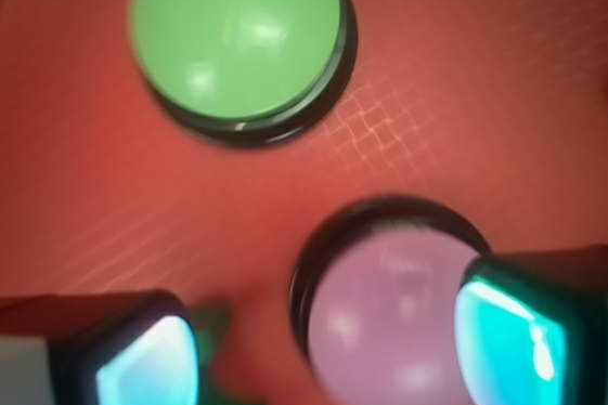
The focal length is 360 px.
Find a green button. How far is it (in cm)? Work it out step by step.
Pixel: (234, 13)
Endpoints: (130, 19), (339, 19)
Size in the image = 339 − 130 = 209 px
Real size ≈ 6.9 cm
Depth = focal length × real size ÷ size in the image = 360 × 6.9 ÷ 209 = 11.9 cm
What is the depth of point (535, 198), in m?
0.15
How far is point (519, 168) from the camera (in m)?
0.15
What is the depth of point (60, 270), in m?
0.15
